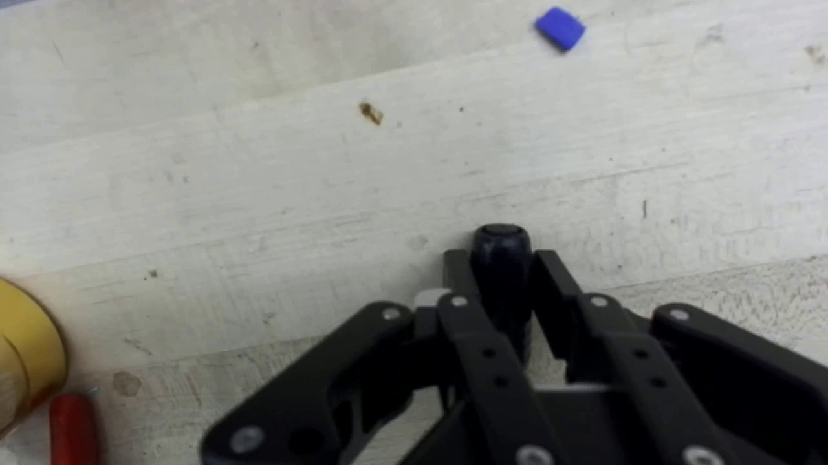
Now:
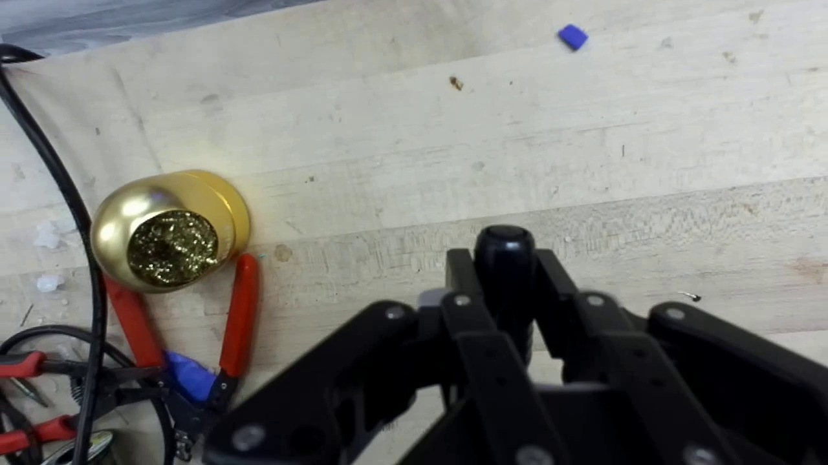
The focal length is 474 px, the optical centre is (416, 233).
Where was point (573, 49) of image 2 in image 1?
[562, 50]
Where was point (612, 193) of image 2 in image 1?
[629, 273]
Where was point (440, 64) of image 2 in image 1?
[342, 83]
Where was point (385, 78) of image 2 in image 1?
[251, 109]
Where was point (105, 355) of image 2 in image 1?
out of view
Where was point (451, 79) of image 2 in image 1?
[363, 106]
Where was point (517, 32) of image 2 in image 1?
[466, 24]
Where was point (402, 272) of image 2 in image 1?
hidden
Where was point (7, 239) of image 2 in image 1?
out of view
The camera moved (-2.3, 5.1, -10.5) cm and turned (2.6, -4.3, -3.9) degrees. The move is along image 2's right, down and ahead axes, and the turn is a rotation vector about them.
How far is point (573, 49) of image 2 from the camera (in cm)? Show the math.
In image 1: (562, 50)
Lens distortion: small
Corrected for the turn = (562, 50) rotated by (-2.6, 4.3, 3.9) degrees = (611, 81)
Parallax in x = 611 - 573 = 38 px
Pixels from centre = 611 - 416 = 195 px
Depth = (focal length * move right - pixels from centre * move ahead) / parallax = (474 * (-2.3) - 195 * (-10.5)) / 38 = (-1090.2 - (-2047.5)) / 38 = 957.3 / 38 = 25.2 cm
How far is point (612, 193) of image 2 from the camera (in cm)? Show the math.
In image 1: (629, 273)
Lens distortion: small
Corrected for the turn = (629, 273) rotated by (-2.6, 4.3, 3.9) degrees = (671, 313)
Parallax in y = 313 - 193 = 120 px
Pixels from centre = 313 - 233 = 80 px
Depth = (focal length * move down - pixels from centre * move ahead) / parallax = (474 * 5.1 - 80 * (-10.5)) / 120 = (2417.4 - (-840)) / 120 = 3257.4 / 120 = 27.1 cm
